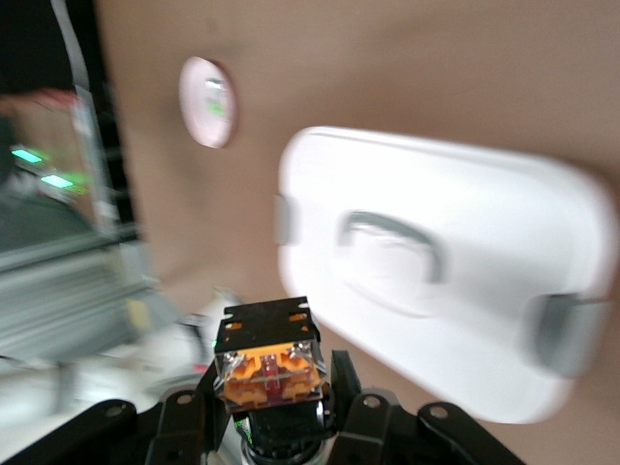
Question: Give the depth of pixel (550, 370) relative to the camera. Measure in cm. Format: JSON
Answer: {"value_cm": 27.4}

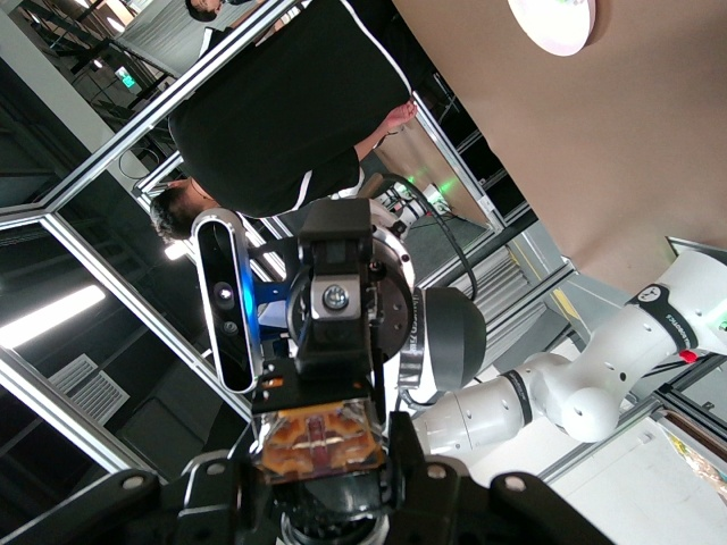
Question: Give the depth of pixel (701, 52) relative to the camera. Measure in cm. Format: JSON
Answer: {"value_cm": 50.7}

